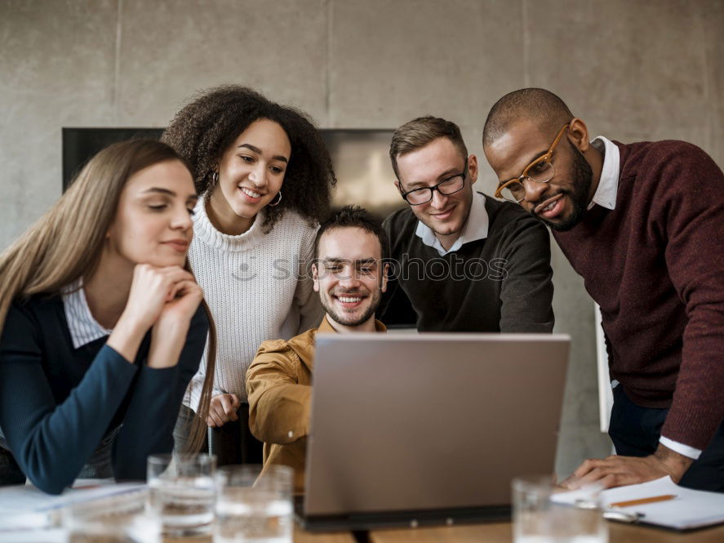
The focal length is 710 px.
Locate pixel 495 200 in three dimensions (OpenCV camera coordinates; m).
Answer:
(0.45, -0.24, 2.39)

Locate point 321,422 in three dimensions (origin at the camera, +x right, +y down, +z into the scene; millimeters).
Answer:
(-56, 206, 972)

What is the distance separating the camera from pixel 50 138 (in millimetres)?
3692

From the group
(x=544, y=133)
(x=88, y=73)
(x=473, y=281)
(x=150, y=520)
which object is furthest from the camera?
(x=88, y=73)

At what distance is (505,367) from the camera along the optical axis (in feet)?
3.35

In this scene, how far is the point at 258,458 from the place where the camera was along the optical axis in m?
2.19

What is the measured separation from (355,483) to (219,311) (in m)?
1.38

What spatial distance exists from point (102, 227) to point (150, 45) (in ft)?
8.59

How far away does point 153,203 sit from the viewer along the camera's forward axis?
1.48 m

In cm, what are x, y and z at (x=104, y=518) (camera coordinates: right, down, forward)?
(-30, 29, 82)

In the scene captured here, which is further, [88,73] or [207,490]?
[88,73]

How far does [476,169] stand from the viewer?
241cm

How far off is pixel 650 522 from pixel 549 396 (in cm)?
23

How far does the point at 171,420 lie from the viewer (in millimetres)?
1459

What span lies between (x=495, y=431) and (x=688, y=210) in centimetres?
89

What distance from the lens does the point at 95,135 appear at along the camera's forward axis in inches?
144

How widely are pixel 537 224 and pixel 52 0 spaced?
9.58ft

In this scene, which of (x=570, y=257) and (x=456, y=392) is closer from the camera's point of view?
(x=456, y=392)

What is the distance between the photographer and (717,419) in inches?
55.6

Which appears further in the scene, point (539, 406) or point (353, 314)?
point (353, 314)

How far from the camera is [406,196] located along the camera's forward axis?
2.21 meters

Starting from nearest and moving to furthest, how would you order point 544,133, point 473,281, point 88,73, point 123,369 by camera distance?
point 123,369
point 544,133
point 473,281
point 88,73

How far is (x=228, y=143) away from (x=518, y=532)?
69.1 inches
